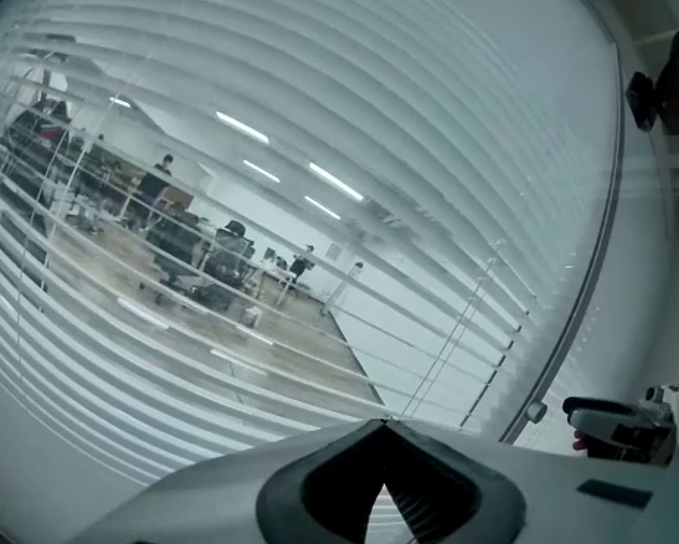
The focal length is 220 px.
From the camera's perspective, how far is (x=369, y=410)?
0.163 m

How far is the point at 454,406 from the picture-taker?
0.175 m

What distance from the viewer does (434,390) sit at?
0.171m

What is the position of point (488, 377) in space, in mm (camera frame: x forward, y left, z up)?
(180, -154, -107)

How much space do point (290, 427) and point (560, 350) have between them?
0.325 metres

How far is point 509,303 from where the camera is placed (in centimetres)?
18.4

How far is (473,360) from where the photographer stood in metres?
0.177

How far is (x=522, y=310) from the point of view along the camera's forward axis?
0.187 metres

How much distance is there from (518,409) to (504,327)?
0.124 m

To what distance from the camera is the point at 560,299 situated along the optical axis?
0.635 ft

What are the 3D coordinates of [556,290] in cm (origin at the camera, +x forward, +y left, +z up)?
(19.2, -26.0, -1.1)

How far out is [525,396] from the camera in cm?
18.5

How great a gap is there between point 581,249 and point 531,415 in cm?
23.5

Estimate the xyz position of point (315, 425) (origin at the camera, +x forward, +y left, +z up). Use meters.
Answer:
(0.152, 0.024, -0.121)

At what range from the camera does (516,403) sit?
185mm

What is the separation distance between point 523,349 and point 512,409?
81 millimetres
